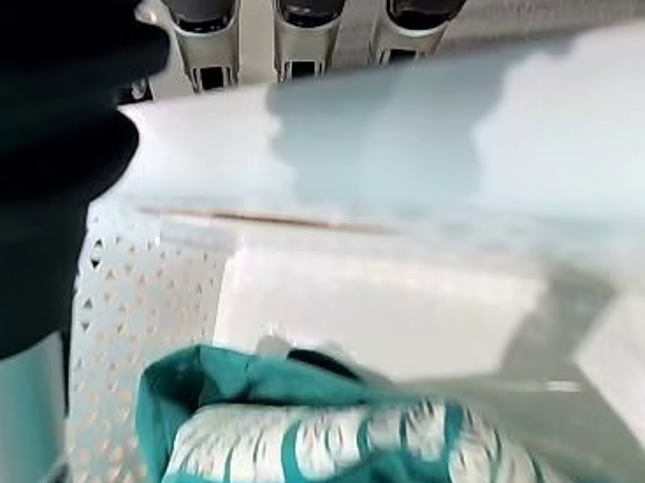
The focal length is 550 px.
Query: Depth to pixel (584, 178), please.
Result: 0.080 m
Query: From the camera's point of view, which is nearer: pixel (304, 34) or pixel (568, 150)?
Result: pixel (568, 150)
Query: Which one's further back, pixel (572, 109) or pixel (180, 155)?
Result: pixel (180, 155)
